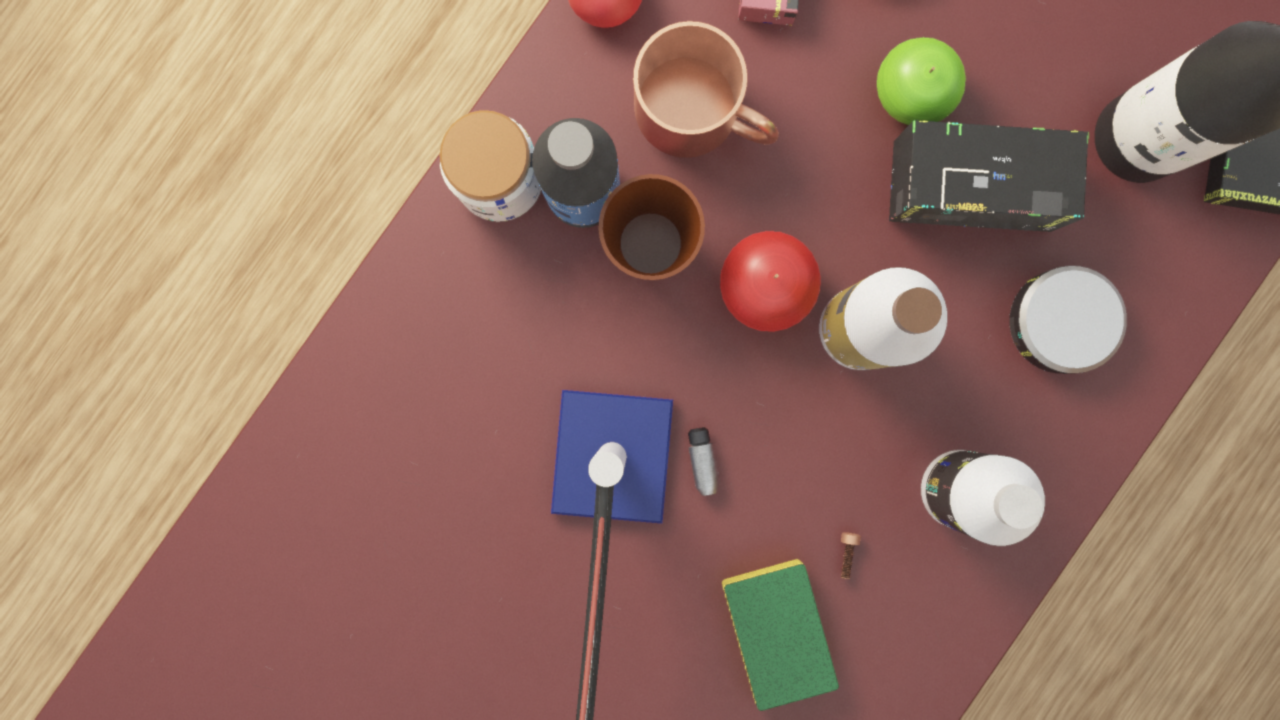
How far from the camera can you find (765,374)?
38.86 inches

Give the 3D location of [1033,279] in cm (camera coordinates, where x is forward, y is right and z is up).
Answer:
(97.2, 31.7, 6.5)

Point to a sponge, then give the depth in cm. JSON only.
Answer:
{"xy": [780, 634], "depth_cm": 94.9}

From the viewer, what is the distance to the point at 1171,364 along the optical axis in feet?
3.239

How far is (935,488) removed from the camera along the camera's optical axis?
93.8 cm

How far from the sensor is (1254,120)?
0.794 metres

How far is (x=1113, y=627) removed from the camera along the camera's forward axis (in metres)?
1.597

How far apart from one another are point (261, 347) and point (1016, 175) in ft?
3.469

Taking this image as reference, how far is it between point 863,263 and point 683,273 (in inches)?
5.81

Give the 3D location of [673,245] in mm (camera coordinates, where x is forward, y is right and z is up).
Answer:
(986, 27, 93)

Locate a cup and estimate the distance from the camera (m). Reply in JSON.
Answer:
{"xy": [651, 227], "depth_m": 0.987}

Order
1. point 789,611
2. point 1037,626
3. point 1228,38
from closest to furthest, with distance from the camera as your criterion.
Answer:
point 1228,38 → point 789,611 → point 1037,626

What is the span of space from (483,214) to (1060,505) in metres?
0.522

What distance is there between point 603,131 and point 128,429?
1023 millimetres

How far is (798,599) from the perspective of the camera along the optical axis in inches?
37.41

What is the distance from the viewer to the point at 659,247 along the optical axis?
986 millimetres

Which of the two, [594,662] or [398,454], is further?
[398,454]

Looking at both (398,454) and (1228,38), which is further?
(398,454)

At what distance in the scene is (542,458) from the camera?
98.5 centimetres
